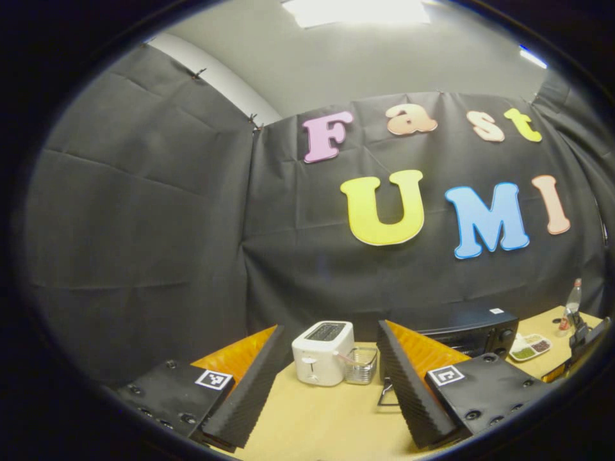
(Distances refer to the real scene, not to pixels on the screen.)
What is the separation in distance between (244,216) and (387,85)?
2541 millimetres

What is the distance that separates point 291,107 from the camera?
2.589 m

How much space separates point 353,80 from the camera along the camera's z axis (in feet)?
6.235

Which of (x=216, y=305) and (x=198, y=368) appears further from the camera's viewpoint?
(x=216, y=305)

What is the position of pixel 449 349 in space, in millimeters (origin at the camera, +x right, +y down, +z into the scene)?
(77, 76, 75)

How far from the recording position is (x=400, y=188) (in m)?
0.770

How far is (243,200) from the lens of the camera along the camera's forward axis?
1.048 metres

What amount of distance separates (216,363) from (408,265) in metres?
0.761

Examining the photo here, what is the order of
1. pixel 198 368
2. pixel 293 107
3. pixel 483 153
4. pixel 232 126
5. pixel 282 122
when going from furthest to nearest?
1. pixel 293 107
2. pixel 282 122
3. pixel 232 126
4. pixel 483 153
5. pixel 198 368

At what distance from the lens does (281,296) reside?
89.8cm

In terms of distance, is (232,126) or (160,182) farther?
(232,126)

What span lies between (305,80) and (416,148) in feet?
7.458

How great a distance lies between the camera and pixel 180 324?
0.583m

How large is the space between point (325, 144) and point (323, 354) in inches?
42.25

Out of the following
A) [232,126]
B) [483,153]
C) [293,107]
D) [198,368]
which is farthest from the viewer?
[293,107]

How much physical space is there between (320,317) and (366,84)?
287.3 centimetres

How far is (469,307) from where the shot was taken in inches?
21.56

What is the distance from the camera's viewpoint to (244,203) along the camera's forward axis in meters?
1.048

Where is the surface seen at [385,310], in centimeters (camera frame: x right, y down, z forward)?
(30.1, 35.5, 70.3)

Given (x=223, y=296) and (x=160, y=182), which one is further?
(x=223, y=296)

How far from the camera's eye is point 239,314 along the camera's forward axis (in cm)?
84.4

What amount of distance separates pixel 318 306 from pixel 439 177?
0.815 m

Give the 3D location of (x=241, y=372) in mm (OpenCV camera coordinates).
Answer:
(-35, 79, 74)
